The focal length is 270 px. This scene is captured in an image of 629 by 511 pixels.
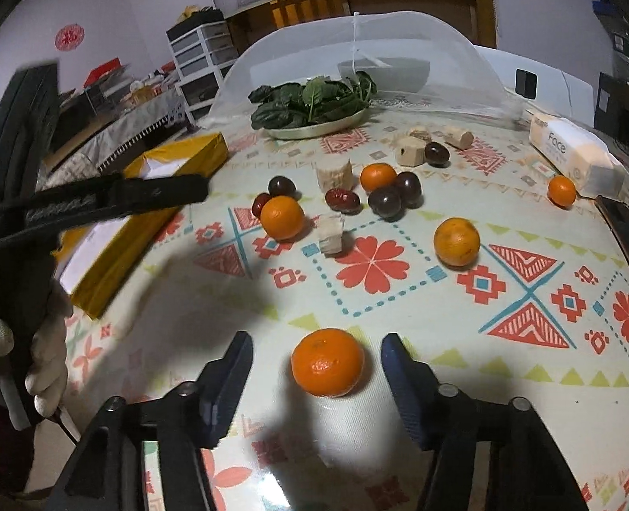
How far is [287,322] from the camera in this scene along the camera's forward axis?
16.8 cm

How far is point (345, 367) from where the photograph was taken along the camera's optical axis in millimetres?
112

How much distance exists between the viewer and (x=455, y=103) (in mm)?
338

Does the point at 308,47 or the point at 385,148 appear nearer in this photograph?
the point at 385,148

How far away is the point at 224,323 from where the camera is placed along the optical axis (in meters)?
0.177

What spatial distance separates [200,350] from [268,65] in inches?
24.54

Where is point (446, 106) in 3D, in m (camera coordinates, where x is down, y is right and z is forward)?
(-0.247, 0.214, 0.348)

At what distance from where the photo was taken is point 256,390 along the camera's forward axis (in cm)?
14.0

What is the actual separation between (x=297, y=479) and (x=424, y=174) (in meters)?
0.278

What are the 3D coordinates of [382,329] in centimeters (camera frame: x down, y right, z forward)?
(4.4, 4.1, 15.2)

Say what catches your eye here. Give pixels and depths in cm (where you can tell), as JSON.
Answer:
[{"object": "tangerine", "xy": [328, 367], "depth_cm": 11.1}, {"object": "tissue pack", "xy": [574, 156]}]

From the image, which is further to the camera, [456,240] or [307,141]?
[307,141]

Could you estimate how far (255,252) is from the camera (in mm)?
219

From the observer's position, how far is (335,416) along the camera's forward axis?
4.81 inches

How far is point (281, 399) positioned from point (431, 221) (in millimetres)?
175

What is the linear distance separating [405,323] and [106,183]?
6.73 inches

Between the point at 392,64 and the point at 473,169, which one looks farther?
the point at 392,64

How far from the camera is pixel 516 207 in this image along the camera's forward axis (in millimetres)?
195
